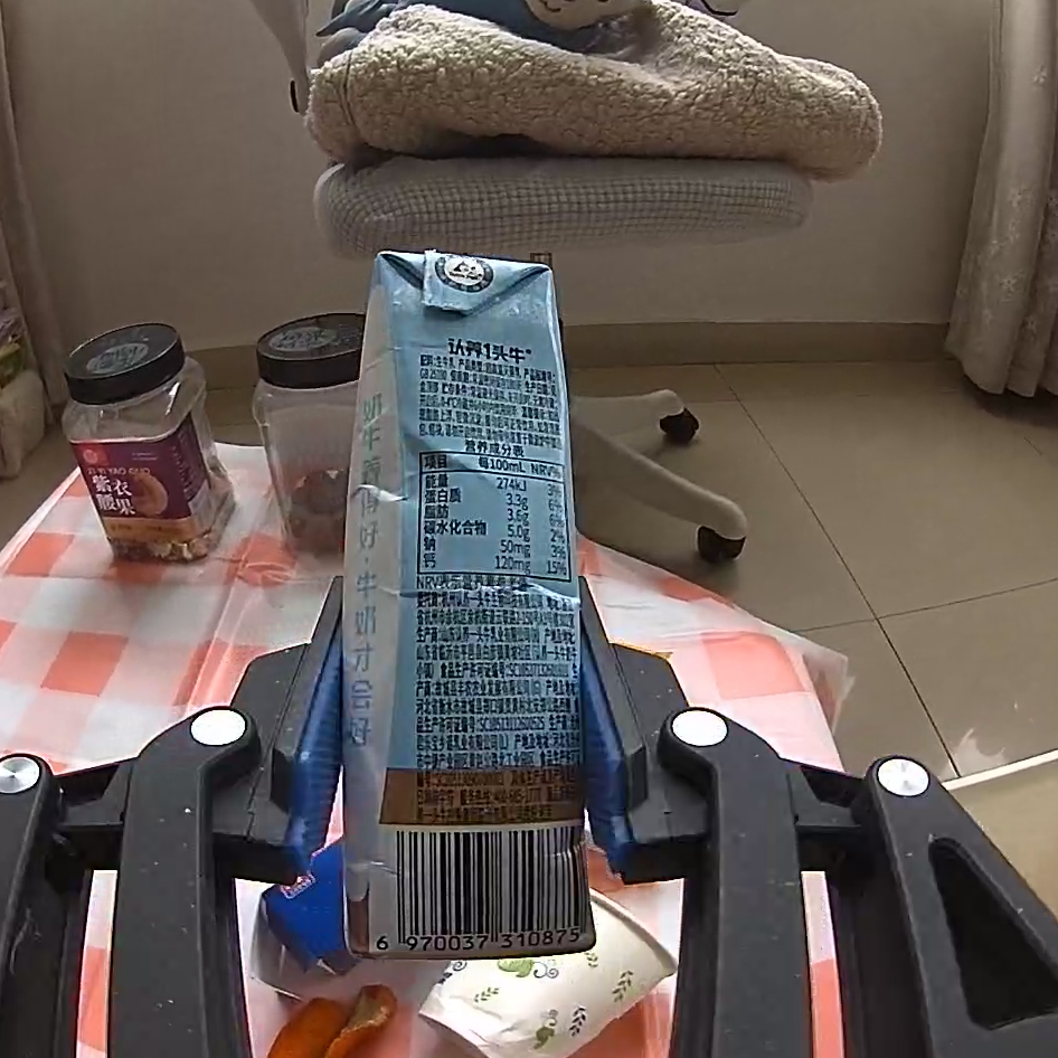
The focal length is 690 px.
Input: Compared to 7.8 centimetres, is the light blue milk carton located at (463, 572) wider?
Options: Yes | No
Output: No
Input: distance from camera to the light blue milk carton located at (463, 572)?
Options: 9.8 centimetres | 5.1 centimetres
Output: 9.8 centimetres
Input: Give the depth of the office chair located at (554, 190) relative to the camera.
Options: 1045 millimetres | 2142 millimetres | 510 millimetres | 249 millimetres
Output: 510 millimetres
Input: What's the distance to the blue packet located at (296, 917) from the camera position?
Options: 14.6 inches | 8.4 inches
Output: 8.4 inches
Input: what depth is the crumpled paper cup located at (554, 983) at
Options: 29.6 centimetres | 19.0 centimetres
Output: 19.0 centimetres
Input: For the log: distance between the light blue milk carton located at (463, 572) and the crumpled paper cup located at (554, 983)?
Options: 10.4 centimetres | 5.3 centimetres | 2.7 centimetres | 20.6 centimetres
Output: 20.6 centimetres
